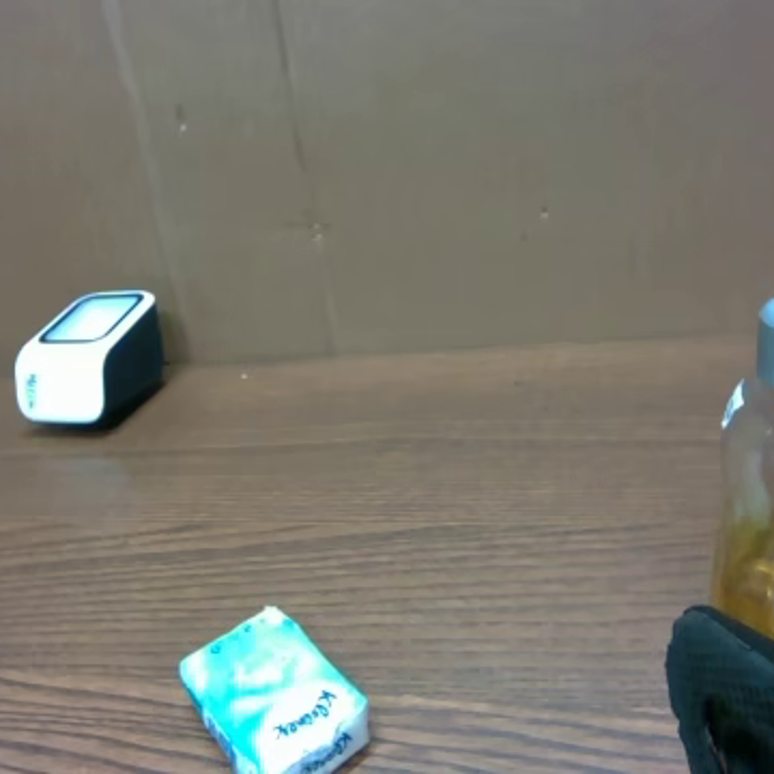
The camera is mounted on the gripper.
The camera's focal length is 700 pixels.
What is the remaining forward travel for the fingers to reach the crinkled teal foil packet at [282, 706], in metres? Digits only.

0.124

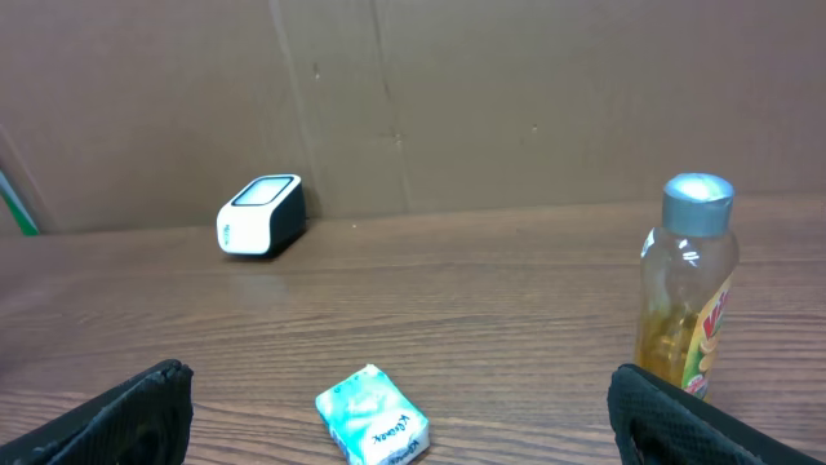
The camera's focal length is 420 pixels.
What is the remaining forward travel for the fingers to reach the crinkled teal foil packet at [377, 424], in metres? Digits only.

0.124

